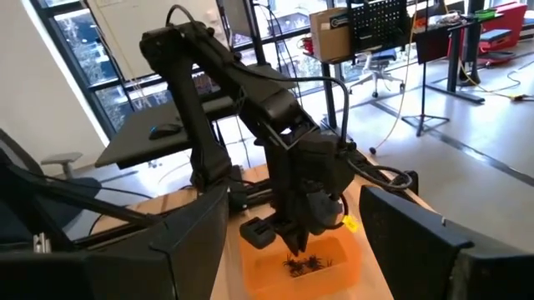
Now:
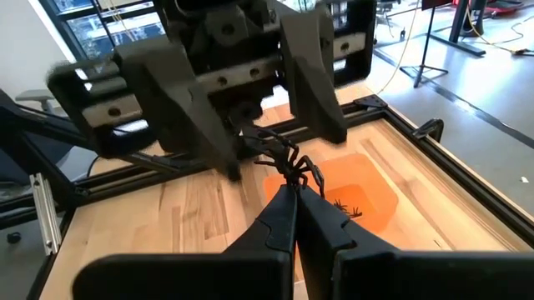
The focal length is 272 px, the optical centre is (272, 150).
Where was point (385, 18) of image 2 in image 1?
[383, 74]
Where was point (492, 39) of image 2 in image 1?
[489, 87]
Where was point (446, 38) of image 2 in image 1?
[444, 88]
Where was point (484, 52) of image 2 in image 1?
[483, 100]
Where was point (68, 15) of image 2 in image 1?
[97, 87]
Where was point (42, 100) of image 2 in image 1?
[63, 163]
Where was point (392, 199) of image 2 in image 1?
[357, 251]
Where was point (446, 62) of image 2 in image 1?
[446, 110]
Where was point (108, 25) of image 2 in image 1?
[129, 93]
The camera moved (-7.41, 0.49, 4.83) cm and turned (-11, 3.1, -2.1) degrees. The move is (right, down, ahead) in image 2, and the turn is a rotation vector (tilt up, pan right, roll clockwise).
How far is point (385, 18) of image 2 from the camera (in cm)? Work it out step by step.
Match in image 1: (383, 74)
Lens distortion: small
Without the rotation = (383, 74) rotated by (11, -3.1, 2.1) degrees = (377, 20)
Disparity in x = 377 - 385 = -8 px, too small to triangulate
Depth ~ 320.5 cm
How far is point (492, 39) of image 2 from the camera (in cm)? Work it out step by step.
Match in image 1: (489, 87)
Lens distortion: small
Without the rotation = (489, 87) rotated by (11, -3.1, 2.1) degrees = (481, 41)
Disparity in x = 481 - 492 = -11 px
Pixels from centre = 481 - 272 = 209 px
Depth = (focal length * move right - pixels from centre * move ahead) / disparity = (272 * (-7.41) - 209 * 4.83) / (-11) = (-2015.52 - 1009.47) / (-11) = -3024.99 / (-11) = 275.0 cm
